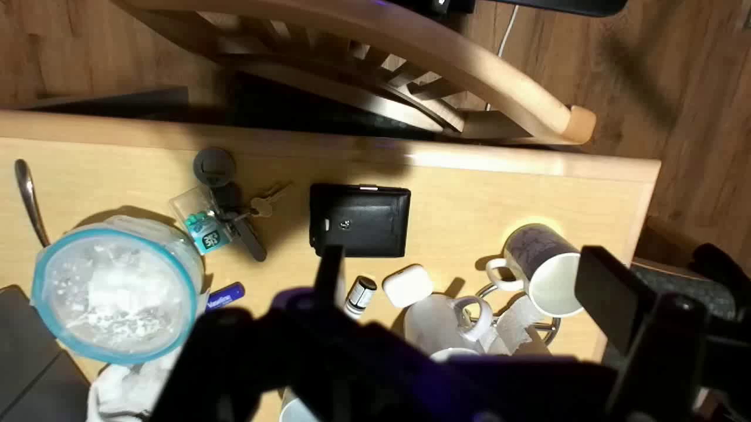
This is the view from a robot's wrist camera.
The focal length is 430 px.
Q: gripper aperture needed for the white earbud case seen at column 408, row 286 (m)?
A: Best guess: 0.060 meters.
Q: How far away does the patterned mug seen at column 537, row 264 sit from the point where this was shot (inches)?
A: Approximately 18.7 inches.
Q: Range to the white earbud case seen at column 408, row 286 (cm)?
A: 54.1 centimeters.
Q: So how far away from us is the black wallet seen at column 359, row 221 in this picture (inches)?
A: I'd estimate 19.9 inches.
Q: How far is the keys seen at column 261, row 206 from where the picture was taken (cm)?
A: The camera is 50.9 centimeters from the keys seen at column 261, row 206.
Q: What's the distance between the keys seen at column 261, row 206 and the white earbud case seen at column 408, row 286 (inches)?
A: I'd say 8.1 inches.
